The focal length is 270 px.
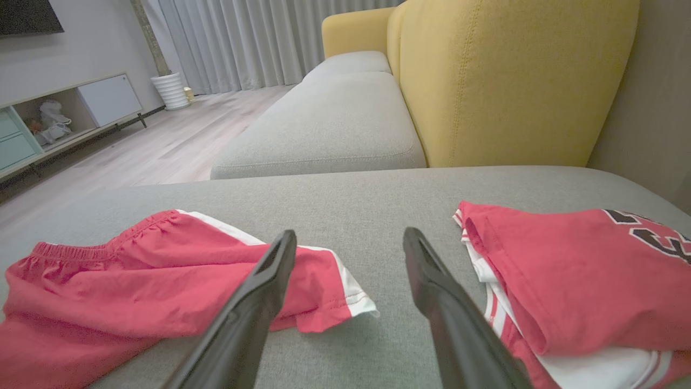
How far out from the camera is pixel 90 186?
152.2 centimetres

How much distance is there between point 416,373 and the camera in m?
0.194

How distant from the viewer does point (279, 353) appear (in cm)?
21.6

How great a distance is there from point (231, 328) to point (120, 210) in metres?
0.534

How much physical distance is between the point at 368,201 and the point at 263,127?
0.553 metres

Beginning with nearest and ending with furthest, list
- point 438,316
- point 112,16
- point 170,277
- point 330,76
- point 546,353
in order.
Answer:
point 438,316
point 546,353
point 170,277
point 330,76
point 112,16

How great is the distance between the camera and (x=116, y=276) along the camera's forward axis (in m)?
0.262

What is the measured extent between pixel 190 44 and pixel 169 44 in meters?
0.246

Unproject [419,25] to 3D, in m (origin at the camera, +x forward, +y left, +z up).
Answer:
(0.811, -0.228, 0.592)

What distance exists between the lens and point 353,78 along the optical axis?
1242 mm

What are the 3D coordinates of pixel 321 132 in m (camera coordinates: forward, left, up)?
(0.699, 0.064, 0.221)

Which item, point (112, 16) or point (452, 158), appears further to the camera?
point (112, 16)

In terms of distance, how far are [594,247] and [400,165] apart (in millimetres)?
438

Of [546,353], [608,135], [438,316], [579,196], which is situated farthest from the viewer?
[608,135]

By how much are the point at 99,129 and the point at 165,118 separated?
75.7 centimetres

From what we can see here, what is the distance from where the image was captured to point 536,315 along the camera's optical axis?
0.582ft

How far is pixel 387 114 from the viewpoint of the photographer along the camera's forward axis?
789mm

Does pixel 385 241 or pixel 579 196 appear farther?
pixel 579 196

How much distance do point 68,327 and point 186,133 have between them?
2368 mm

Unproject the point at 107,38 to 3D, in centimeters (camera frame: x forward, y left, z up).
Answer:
(244.3, 231.4, 172.2)

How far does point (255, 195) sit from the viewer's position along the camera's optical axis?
0.425 metres

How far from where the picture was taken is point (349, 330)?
223 mm
